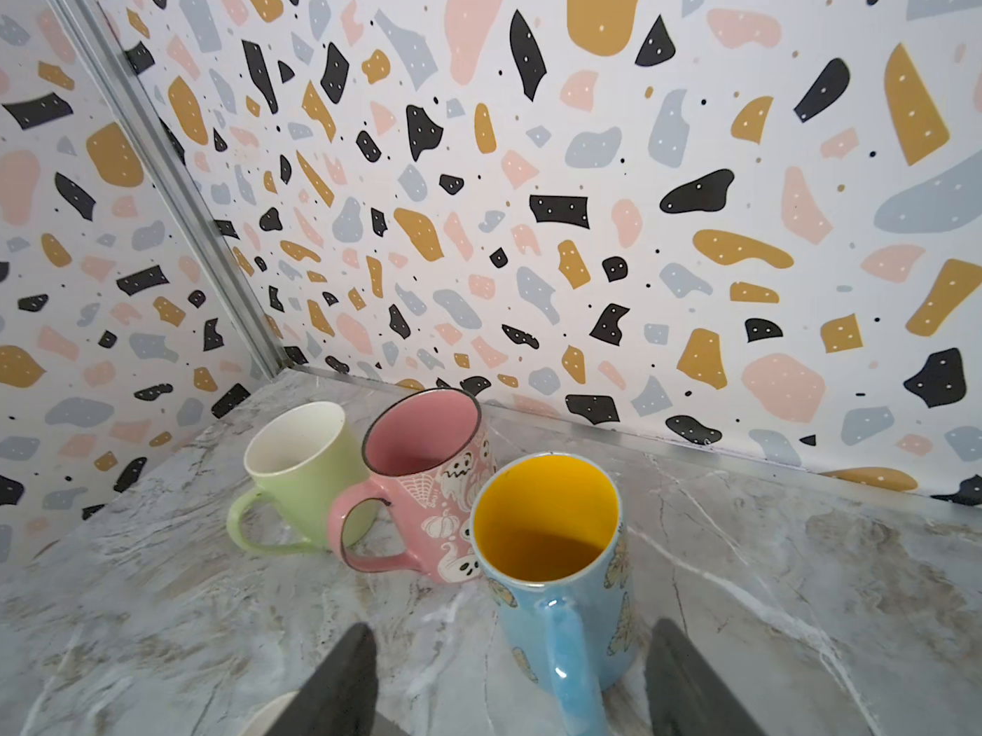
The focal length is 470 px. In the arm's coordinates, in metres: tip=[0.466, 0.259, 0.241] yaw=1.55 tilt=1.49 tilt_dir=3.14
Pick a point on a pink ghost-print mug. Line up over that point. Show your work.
Pink ghost-print mug: pixel (426, 442)
Where the gripper would land: below the picture
Offset right in the picture ≈ -0.093 m
Offset up in the picture ≈ 0.240 m
Picture right, in the arm's axes = (cos(yaw), sin(yaw)) = (cos(1.55), sin(1.55)) = (0.021, 1.000)
Picture up, in the arm's axes = (-sin(yaw), cos(yaw)) = (-1.000, 0.021)
Move = offset right · picture right + offset up · picture up = -0.093 · (0.021, 1.000) + 0.240 · (-1.000, 0.021) = (-0.242, -0.088) m
Target = tip + move = (0.466, 0.259) + (-0.242, -0.088) = (0.224, 0.171) m
Length of the move = √((-0.242)² + (-0.088)²) = 0.258 m
Lined up before moving (within 0.02 m)? 0.258 ≥ 0.02, so no
